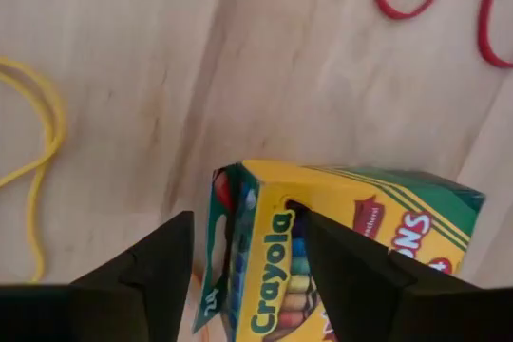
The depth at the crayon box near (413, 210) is 11.3cm.
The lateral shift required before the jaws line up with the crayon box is 6.0cm to the right.
